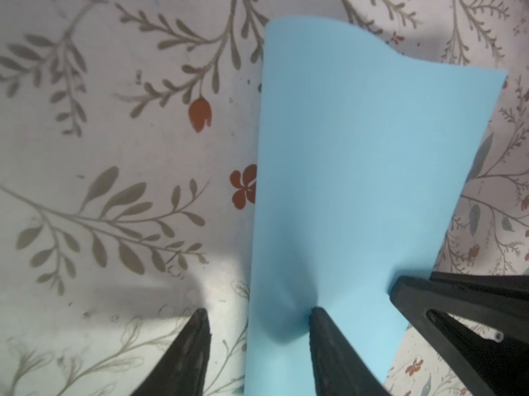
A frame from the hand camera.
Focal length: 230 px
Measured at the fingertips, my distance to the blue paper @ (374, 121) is 91 mm.
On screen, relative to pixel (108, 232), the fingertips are lower.
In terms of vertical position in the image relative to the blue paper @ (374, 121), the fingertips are further down.
